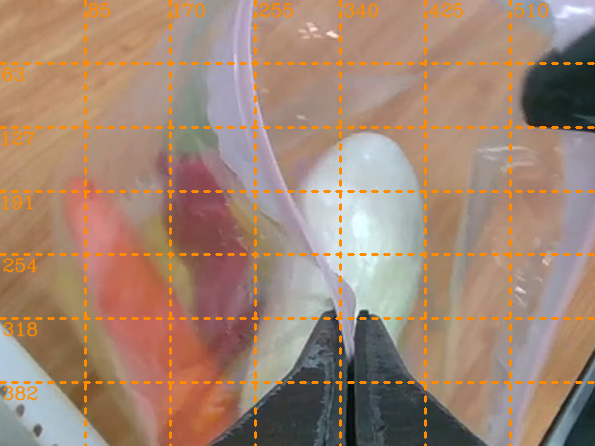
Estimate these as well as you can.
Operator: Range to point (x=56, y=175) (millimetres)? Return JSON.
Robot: {"estimate_mm": 516}
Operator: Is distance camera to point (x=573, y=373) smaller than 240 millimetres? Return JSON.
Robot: {"estimate": false}
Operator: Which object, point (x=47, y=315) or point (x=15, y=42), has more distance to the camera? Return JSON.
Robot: {"estimate": "point (x=15, y=42)"}
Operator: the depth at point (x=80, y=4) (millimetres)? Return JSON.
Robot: {"estimate_mm": 588}
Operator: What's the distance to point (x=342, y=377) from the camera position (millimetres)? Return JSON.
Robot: {"estimate_mm": 107}
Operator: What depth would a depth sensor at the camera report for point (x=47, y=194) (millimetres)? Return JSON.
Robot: {"estimate_mm": 511}
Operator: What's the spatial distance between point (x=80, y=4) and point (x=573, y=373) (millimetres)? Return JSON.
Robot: {"estimate_mm": 493}
